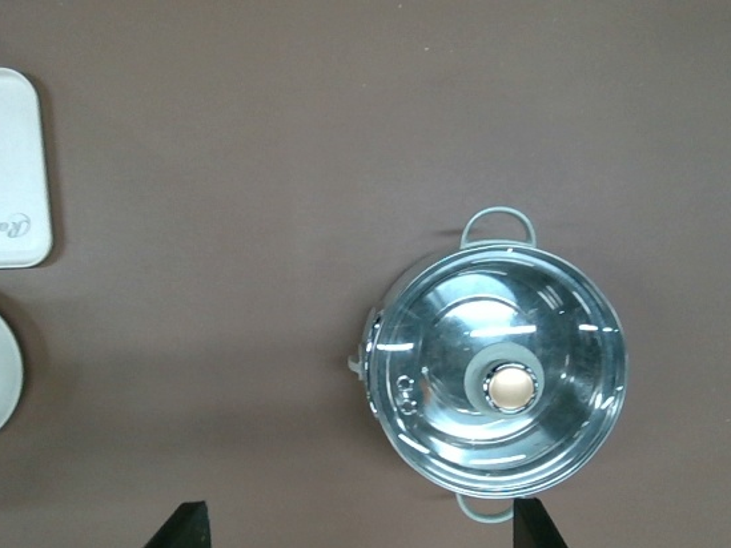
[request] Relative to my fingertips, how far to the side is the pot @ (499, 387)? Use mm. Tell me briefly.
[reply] Just about 101 mm to the right.
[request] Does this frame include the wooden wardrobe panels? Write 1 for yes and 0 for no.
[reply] 0
